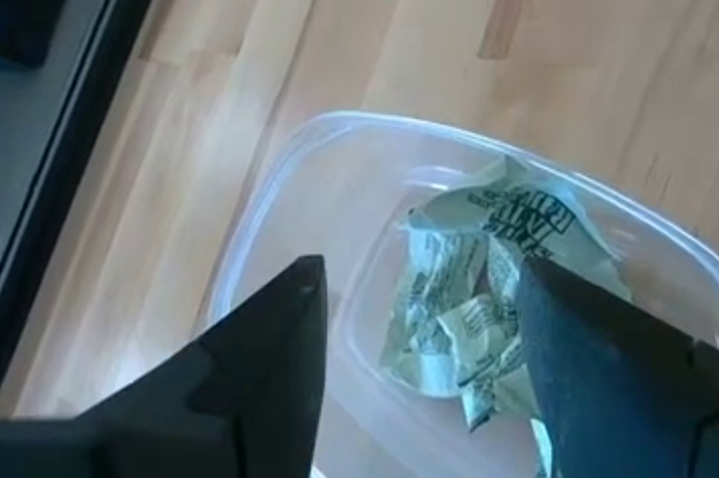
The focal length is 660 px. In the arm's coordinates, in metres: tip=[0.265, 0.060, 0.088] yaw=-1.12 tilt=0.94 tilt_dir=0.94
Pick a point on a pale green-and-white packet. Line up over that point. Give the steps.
Pale green-and-white packet: at (473, 335)
Where the gripper would land: (580, 359)
Gap right in the picture ≈ -0.026 m
Gap up in the picture ≈ 0.007 m
Picture right, in the arm's axes = (cos(yaw), sin(yaw)) = (cos(-1.12), sin(-1.12)) = (0.436, -0.900)
Picture up, in the arm's axes = (-sin(yaw), cos(yaw)) = (0.900, 0.436)
Move = gap right × picture right + gap up × picture up = -0.026 × (0.436, -0.900) + 0.007 × (0.900, 0.436) = (-0.005, 0.026) m
New position = tip + move = (0.265, 0.060) + (-0.005, 0.026) = (0.260, 0.086) m
Length of the move = √((-0.005)² + 0.026²) = 0.026 m
Lined up to begin with (within 0.02 m)? 0.026 ≥ 0.02, so no
